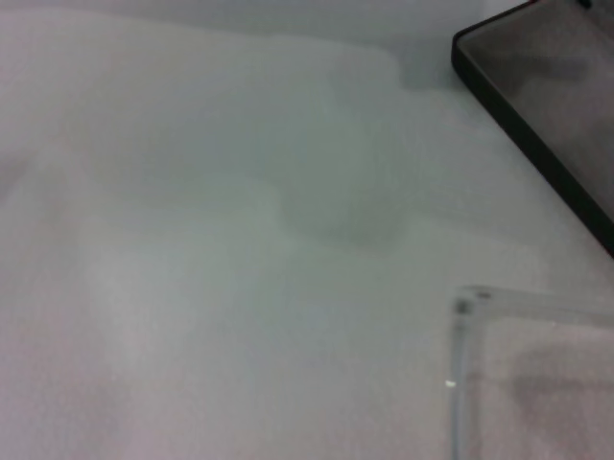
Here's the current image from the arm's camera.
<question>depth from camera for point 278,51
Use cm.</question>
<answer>31 centimeters</answer>
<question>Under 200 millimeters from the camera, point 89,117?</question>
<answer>No</answer>
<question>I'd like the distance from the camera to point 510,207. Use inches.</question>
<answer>10 inches</answer>
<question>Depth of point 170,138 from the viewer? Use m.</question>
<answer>0.29 meters</answer>
